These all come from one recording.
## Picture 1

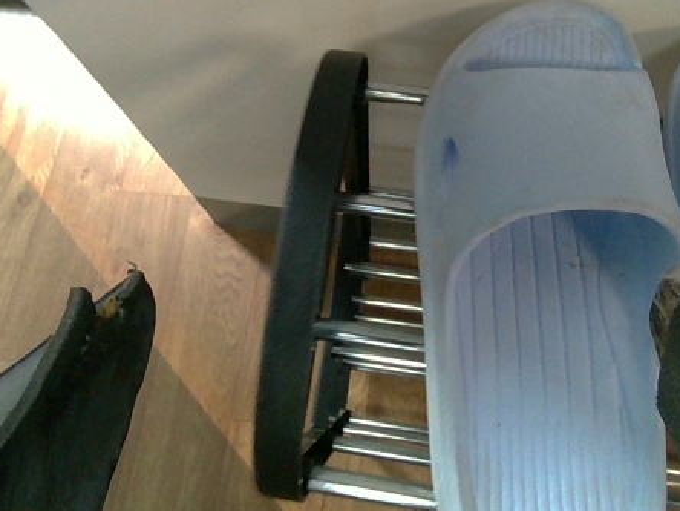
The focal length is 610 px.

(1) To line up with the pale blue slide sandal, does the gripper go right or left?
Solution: right
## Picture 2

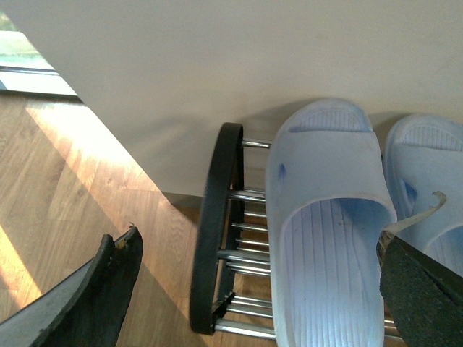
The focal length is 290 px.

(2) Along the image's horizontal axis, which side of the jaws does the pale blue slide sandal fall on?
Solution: right
